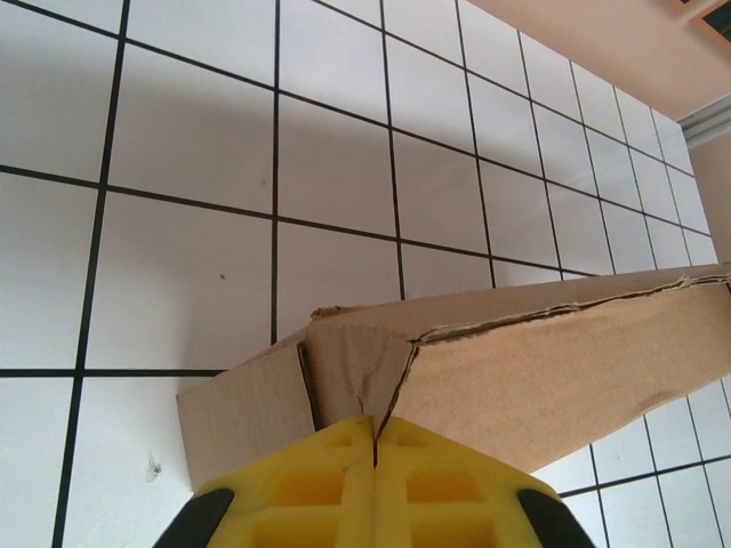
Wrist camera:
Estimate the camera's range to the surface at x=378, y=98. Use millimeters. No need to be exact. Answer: 377 mm
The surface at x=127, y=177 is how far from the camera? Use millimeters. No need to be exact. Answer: 254 mm
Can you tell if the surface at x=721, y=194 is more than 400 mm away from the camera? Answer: Yes
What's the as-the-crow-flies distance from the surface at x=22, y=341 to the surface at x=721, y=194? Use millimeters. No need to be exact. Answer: 916 mm
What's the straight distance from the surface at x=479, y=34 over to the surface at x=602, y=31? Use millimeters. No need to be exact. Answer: 195 mm
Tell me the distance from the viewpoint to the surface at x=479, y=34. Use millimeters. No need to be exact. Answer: 484 mm
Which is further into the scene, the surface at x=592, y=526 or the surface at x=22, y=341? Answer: The surface at x=592, y=526
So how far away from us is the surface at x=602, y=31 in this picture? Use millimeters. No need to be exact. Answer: 559 mm
